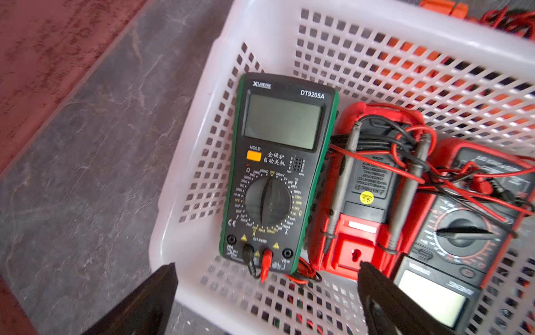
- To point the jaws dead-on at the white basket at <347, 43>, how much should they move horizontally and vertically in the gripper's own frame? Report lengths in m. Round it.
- right by 0.07 m, up by 0.10 m
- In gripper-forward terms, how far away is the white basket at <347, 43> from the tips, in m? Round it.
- about 0.13 m
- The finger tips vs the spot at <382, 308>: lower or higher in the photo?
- higher
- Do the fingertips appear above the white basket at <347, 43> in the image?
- no
